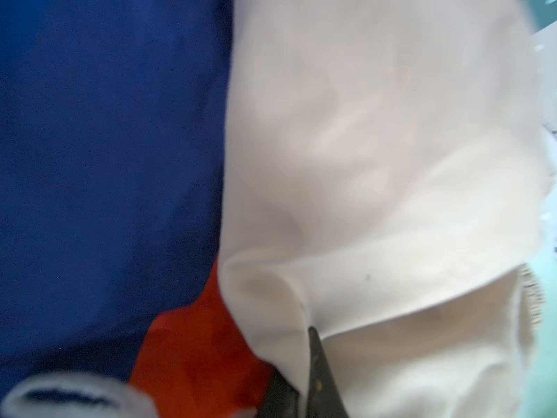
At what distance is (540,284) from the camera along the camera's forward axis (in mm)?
264

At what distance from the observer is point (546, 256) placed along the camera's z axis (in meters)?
0.272

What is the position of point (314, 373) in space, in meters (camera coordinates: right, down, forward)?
(0.011, 0.046, 0.070)

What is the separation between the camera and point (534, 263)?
0.258m

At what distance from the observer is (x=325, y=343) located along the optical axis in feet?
0.443

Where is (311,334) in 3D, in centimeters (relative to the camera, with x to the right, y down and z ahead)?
(1.2, 4.3, 8.7)

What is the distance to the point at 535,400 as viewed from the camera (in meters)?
0.253

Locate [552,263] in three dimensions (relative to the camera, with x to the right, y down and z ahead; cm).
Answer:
(36.1, 6.8, 27.9)

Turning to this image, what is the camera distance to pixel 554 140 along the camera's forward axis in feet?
0.970

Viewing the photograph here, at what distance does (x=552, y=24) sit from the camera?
216 millimetres

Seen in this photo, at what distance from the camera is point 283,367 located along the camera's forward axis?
0.239ft

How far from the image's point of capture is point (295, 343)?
0.084 m
